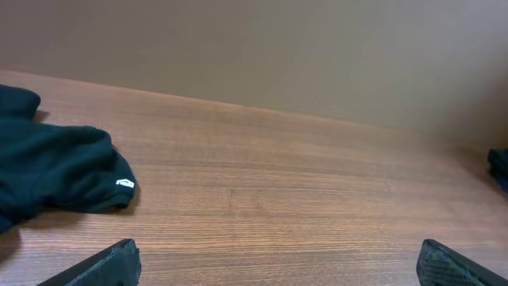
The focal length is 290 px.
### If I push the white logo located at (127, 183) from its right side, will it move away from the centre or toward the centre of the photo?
away from the centre

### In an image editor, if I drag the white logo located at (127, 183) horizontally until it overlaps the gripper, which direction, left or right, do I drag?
right

